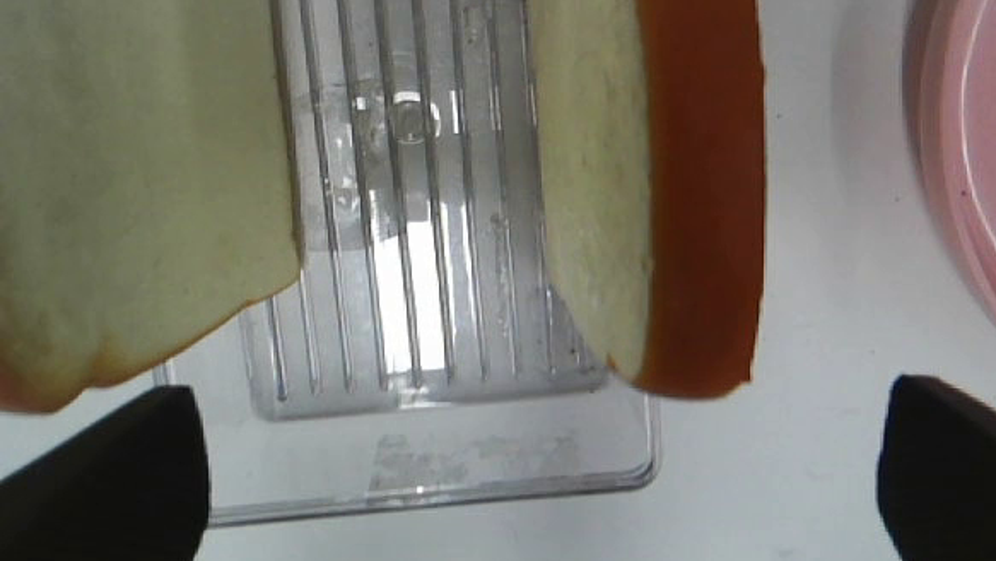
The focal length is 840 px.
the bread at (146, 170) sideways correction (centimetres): 8 to the left
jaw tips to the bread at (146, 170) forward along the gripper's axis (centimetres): 7
